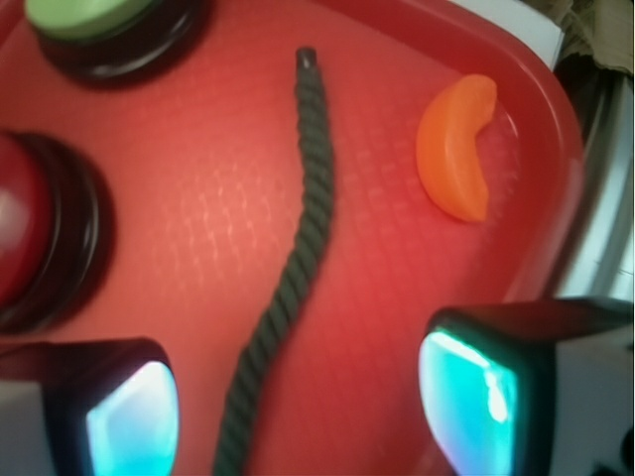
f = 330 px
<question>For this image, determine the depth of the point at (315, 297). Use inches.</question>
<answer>Somewhere near 5.2 in.</answer>
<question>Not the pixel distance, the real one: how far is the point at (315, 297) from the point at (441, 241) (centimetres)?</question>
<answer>Approximately 5.6 cm.</answer>
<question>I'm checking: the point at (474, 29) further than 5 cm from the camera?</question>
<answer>yes</answer>
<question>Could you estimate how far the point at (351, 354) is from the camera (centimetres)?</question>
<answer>12.8 cm or so.</answer>
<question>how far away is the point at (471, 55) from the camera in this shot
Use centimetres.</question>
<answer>Estimated at 13.4 cm.</answer>
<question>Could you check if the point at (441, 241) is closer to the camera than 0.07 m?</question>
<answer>no</answer>
